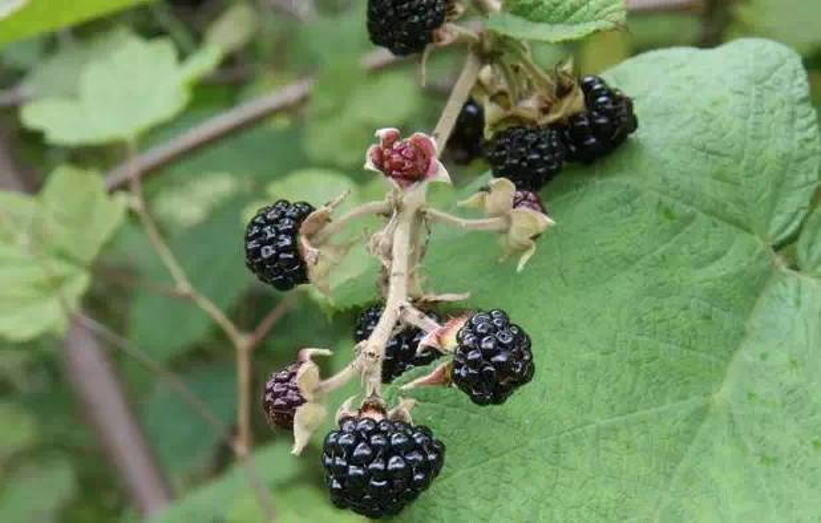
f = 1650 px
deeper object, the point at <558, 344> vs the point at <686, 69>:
point at <686, 69>
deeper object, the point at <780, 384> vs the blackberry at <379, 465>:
point at <780, 384>
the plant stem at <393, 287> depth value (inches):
10
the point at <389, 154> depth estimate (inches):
10
